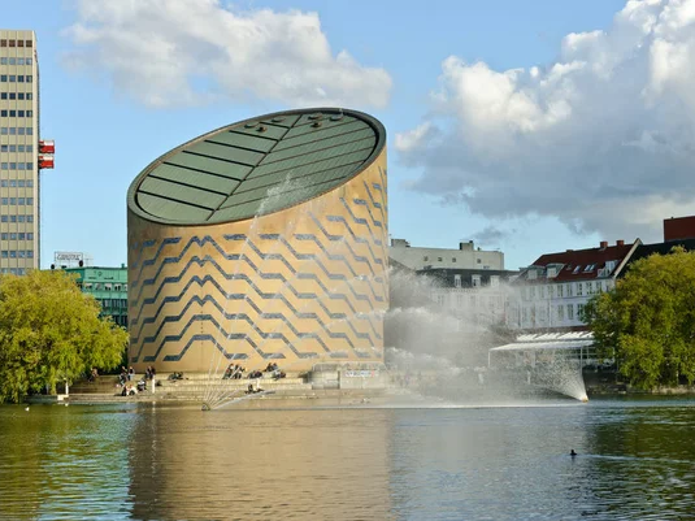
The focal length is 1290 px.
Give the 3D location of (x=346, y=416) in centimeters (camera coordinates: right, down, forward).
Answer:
(-7, 836, 6932)

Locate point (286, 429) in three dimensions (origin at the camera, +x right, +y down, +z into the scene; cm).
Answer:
(-270, 748, 5724)

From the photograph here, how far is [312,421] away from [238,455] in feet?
68.5

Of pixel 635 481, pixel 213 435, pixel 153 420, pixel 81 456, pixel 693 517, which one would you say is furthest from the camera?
pixel 153 420

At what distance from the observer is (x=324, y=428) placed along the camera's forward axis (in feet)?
190

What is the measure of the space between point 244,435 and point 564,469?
19557 mm

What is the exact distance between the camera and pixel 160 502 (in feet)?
101

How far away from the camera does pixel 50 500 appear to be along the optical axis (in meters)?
31.3

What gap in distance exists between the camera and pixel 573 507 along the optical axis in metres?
29.1

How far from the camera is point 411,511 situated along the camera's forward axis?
28.7m

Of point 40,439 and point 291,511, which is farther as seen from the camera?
point 40,439

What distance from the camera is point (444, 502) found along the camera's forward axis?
30169 millimetres

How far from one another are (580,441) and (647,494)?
53.1 feet

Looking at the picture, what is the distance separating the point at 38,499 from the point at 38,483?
145 inches

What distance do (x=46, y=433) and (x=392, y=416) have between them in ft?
61.6

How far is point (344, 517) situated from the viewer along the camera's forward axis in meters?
27.9

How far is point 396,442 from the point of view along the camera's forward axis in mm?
47861

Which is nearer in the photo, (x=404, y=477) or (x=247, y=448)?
(x=404, y=477)

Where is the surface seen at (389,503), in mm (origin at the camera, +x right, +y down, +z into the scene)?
(967, 5649, 30040)

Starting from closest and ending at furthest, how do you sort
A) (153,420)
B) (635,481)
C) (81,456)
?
(635,481) → (81,456) → (153,420)

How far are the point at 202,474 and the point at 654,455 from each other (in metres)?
14.7

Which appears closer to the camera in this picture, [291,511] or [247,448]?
[291,511]

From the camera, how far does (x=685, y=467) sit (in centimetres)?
3739
